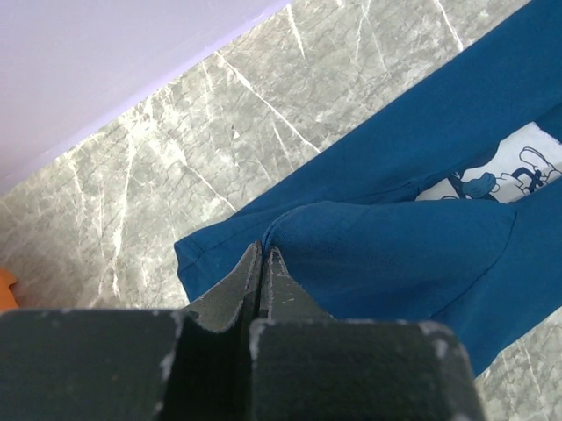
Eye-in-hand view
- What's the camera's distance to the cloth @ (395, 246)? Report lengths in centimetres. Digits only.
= 24
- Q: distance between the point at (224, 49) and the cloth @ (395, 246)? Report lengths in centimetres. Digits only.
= 27
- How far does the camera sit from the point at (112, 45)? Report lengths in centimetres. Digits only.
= 29
